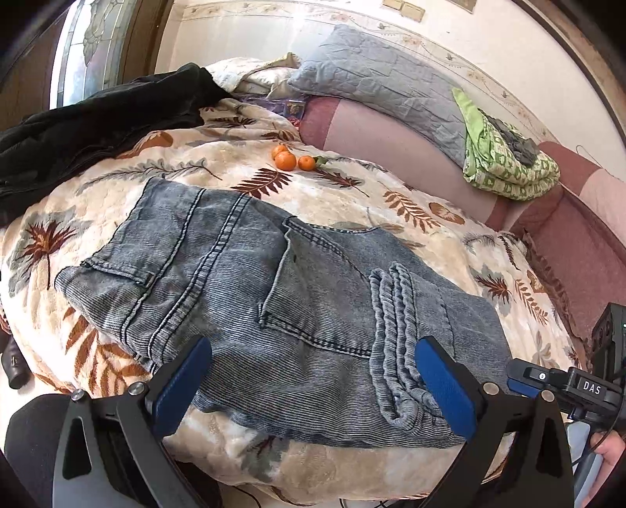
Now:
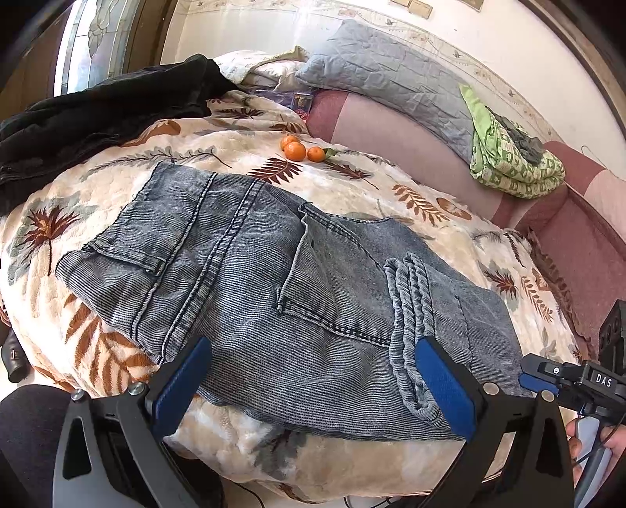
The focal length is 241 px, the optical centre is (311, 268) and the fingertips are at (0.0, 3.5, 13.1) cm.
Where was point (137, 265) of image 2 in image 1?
[128, 278]
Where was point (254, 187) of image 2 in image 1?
[240, 202]
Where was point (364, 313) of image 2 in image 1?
[344, 326]
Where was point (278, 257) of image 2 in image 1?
[260, 274]
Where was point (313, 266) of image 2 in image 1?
[294, 281]
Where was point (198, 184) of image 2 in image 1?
[187, 201]
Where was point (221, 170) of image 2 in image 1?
[210, 183]
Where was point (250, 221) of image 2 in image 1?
[235, 237]
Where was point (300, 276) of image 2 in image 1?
[281, 292]
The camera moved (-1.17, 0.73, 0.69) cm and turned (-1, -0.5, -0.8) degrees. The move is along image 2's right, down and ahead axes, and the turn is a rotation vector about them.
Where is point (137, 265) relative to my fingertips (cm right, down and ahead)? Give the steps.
Match in image 1: (128, 278)
Lens distortion: too large to triangulate
Depth by eye ≈ 11.4 cm
Right of the camera ≈ -10.2 cm
Down from the camera ≈ -0.2 cm
Offset = (right, down, depth) - fingertips = (-10.2, -0.2, 11.4) - (0.0, 3.5, 13.1) = (-10.2, -3.7, -1.7) cm
Between the fingers? no
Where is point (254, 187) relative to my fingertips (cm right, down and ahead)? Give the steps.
Match in image 1: (240, 202)
Lens distortion: too large to triangulate
Depth by eye ≈ 19.7 cm
Right of the camera ≈ -5.0 cm
Down from the camera ≈ -7.1 cm
Offset = (right, down, depth) - fingertips = (-5.0, -7.1, 19.7) - (0.0, 3.5, 13.1) = (-5.0, -10.6, 6.6) cm
Between the fingers? no
